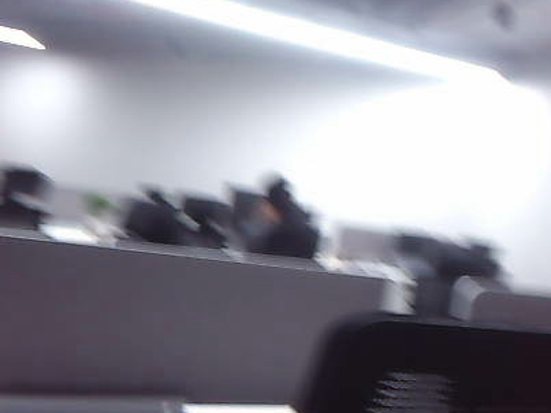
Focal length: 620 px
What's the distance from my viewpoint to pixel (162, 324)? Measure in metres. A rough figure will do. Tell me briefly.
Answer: The camera is separated from pixel (162, 324) by 1.23 m.
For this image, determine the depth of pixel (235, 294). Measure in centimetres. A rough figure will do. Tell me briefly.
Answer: From the viewpoint of this photo, pixel (235, 294) is 128 cm away.
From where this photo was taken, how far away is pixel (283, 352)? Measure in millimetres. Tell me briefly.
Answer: The camera is separated from pixel (283, 352) by 1328 mm.
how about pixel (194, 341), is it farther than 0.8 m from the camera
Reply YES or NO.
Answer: YES
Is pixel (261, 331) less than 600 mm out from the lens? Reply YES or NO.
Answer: NO
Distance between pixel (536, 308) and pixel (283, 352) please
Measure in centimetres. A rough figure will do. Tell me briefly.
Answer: The distance separating pixel (536, 308) and pixel (283, 352) is roughly 54 cm.
